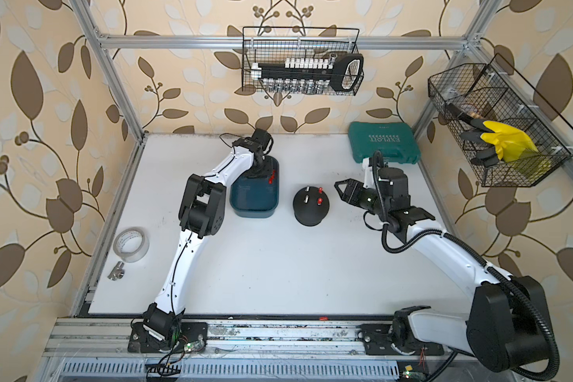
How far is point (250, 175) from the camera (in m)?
0.993
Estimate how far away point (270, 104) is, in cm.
114.9
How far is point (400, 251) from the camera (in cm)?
57.1
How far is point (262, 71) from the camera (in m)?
0.849
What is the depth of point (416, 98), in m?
1.123
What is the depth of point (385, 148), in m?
1.120
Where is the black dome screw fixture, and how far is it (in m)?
(304, 218), 0.940 m
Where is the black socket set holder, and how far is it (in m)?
(345, 71), 0.853 m
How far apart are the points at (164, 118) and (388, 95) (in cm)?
89.8
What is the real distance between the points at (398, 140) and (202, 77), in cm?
79.0
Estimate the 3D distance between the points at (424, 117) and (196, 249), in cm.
102.4
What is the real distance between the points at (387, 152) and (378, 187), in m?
0.500
